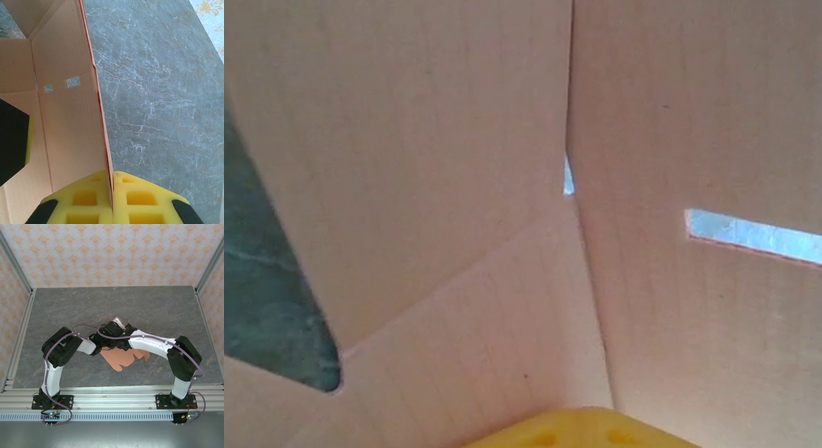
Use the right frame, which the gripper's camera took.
Under 4.4 inches from the camera, the paper box at (767, 65)?
[1] Yes [2] No
Answer:
1
Estimate the distance from the camera to the point at (714, 205).
[1] 2.9 inches [2] 4.2 inches
Answer:
1
So how far away from us is the point at (610, 166) in this picture?
[1] 1.4 inches [2] 3.1 inches
Answer:
2
How far does the point at (566, 337) lie from the point of view of this shot?
[1] 3.6 inches [2] 13.1 inches [3] 6.8 inches [4] 1.9 inches
Answer:
1
Taking 5 inches as the threshold, is the point at (767, 33) beyond it from the camera?
[1] Yes [2] No
Answer:
2
How far is the point at (691, 159) from where the picture was taken?
[1] 2.8 inches [2] 4.8 inches [3] 13.9 inches [4] 8.2 inches
Answer:
1
Work out how far the point at (679, 108) is from the camera's viewpoint.
[1] 2.7 inches [2] 1.4 inches
Answer:
1
